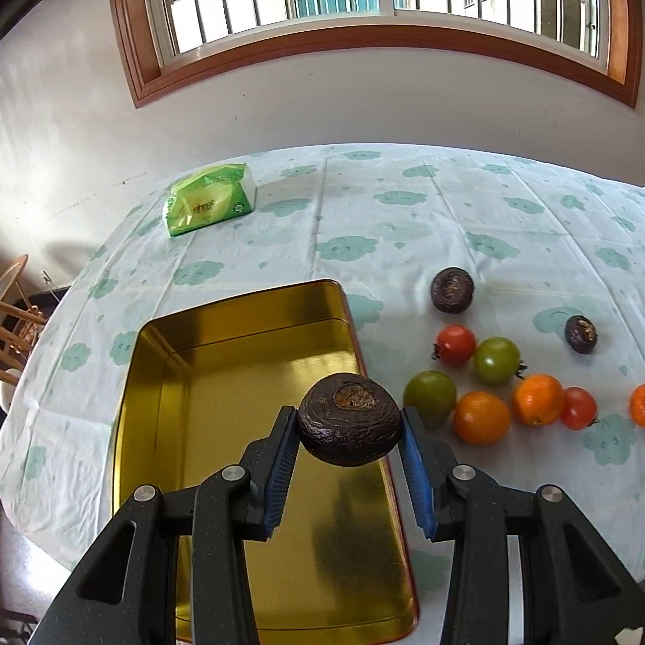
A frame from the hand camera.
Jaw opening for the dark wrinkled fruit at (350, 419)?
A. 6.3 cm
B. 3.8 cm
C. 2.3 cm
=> B
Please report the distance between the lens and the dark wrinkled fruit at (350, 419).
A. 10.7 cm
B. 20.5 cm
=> A
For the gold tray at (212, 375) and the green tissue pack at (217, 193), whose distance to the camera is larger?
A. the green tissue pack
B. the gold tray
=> A
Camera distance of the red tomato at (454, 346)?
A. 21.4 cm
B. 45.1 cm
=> A
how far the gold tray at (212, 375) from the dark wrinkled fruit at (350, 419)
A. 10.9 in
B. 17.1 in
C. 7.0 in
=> C
